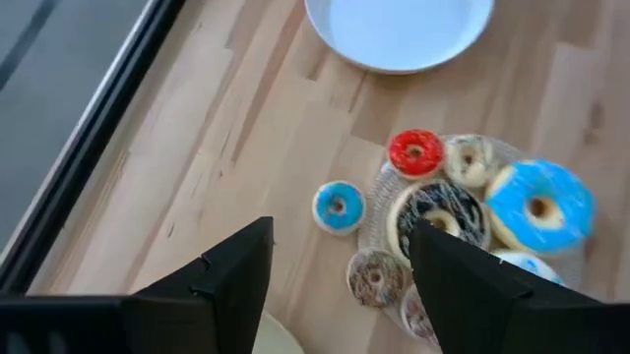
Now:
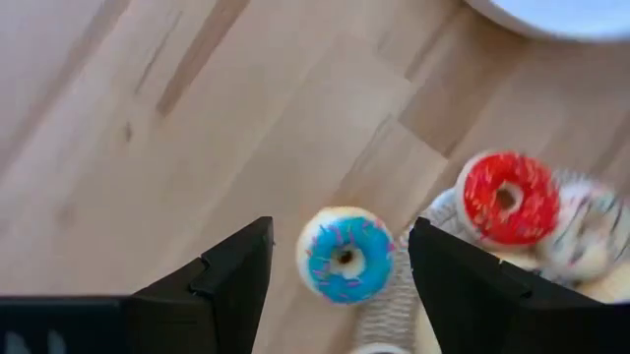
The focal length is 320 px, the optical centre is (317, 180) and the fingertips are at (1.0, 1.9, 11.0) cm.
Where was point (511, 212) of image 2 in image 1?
[417, 158]
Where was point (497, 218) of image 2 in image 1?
[409, 162]
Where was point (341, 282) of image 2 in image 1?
[337, 217]
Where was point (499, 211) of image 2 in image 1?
[410, 159]
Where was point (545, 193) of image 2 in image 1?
[432, 143]
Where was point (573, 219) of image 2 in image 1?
[455, 153]
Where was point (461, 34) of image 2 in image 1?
[372, 85]
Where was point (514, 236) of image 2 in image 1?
[421, 169]
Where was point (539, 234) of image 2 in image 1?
[435, 164]
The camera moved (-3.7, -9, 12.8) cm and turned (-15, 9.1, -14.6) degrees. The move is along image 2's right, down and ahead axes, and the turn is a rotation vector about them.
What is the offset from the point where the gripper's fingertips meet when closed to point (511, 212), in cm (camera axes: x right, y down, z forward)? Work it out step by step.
Match in image 1: (417, 158)
Lens distortion: small
Corrected for the turn = (417, 158) rotated by (15, -9.1, 14.6) degrees = (380, 94)
Disparity in x = 380 - 511 = -131 px
Pixels from centre = 380 - 317 = 63 px
Depth = (focal length * move right - pixels from centre * move ahead) / disparity = (320 * (-3.7) - 63 * 12.8) / (-131) = (-1184 - 806.4) / (-131) = -1990.4 / (-131) = 15.2 cm
Right of the camera = (x - centre x) * depth / focal length = (511 - 317) * 15.2 / 320 = 9.2 cm
Down from the camera = (y - centre y) * depth / focal length = (212 - 180) * 15.2 / 320 = 1.5 cm
From the fingertips = (right, down, depth) - fingertips = (9.2, 1.5, 15.2) - (1.0, 1.9, 11.0) = (8.2, -0.4, 4.2) cm
Between the fingers? no
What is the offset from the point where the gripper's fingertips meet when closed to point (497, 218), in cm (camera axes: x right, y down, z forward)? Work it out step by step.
Match in image 1: (409, 162)
Lens distortion: small
Corrected for the turn = (409, 162) rotated by (15, -9.1, 14.6) degrees = (371, 96)
Disparity in x = 371 - 497 = -126 px
Pixels from centre = 371 - 317 = 54 px
Depth = (focal length * move right - pixels from centre * move ahead) / disparity = (320 * (-3.7) - 54 * 12.8) / (-126) = (-1184 - 691.2) / (-126) = -1875.2 / (-126) = 14.9 cm
Right of the camera = (x - centre x) * depth / focal length = (497 - 317) * 14.9 / 320 = 8.4 cm
Down from the camera = (y - centre y) * depth / focal length = (218 - 180) * 14.9 / 320 = 1.8 cm
From the fingertips = (right, down, depth) - fingertips = (8.4, 1.8, 14.9) - (1.0, 1.9, 11.0) = (7.4, -0.1, 3.9) cm
Between the fingers? no
